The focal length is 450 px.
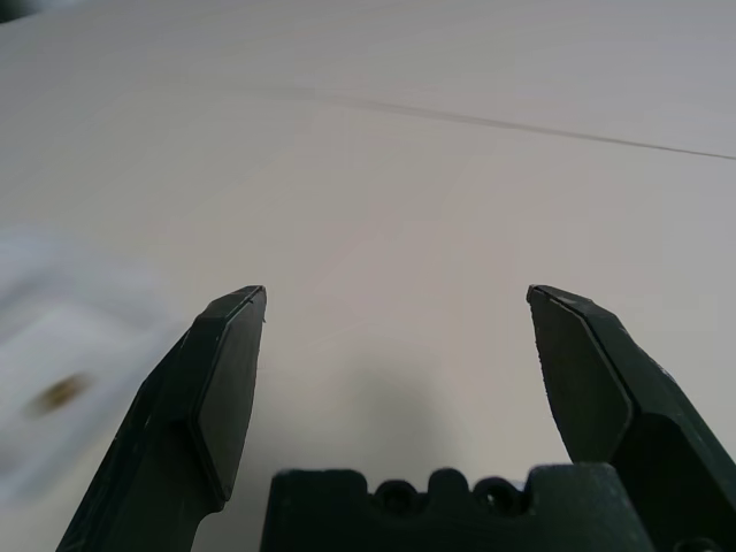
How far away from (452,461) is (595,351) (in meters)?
0.107

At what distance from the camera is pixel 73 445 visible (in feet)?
0.626

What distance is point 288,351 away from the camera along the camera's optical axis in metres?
0.223

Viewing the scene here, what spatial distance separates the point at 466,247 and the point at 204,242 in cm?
16.4

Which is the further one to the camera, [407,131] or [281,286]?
[407,131]

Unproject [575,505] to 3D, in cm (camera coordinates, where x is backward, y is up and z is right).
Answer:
(-5.7, -2.9, 2.7)

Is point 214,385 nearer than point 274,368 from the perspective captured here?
Yes

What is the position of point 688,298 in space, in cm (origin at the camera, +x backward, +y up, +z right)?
(-23.0, -1.2, 16.7)

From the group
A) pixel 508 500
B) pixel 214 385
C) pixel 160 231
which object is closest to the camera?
pixel 508 500

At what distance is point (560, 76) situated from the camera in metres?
0.452

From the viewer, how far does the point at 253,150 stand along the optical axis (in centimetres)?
37.4

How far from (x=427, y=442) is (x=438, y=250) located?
0.121 meters

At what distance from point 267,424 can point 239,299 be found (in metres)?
0.104

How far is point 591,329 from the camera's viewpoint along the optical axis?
0.094 metres

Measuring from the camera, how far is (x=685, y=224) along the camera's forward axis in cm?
27.2

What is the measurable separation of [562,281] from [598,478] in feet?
0.662

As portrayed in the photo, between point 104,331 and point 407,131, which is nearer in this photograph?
point 104,331

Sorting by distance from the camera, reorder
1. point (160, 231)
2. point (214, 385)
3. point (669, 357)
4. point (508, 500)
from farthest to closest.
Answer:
point (160, 231)
point (669, 357)
point (214, 385)
point (508, 500)

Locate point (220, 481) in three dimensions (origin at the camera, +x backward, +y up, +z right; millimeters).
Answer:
(-85, -39, -27)

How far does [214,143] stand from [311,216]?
0.148m

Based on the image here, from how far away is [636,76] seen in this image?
43.9 centimetres

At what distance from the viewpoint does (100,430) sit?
0.643 ft

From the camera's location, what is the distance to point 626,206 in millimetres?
290
